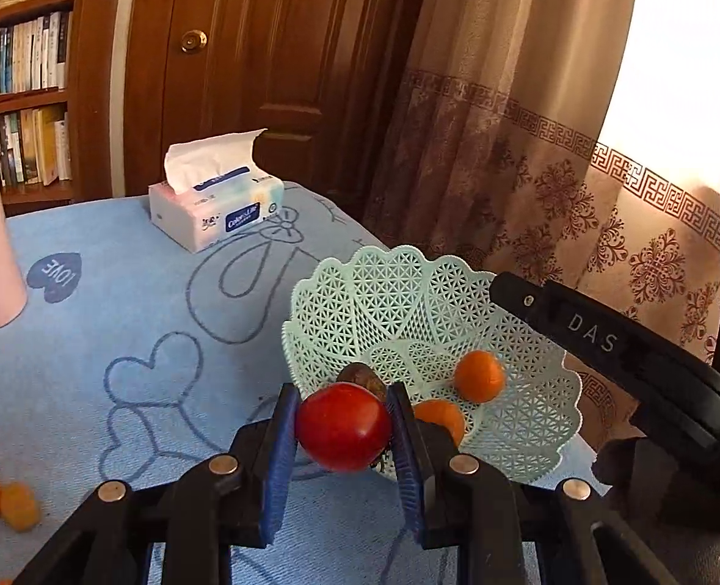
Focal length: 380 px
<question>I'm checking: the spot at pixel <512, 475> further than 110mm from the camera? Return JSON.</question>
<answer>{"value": true}</answer>
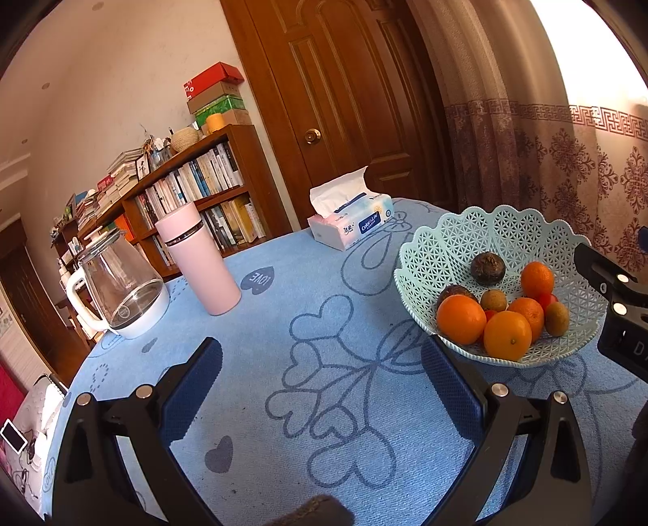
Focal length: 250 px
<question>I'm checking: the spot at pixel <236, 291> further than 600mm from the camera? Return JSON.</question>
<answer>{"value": false}</answer>
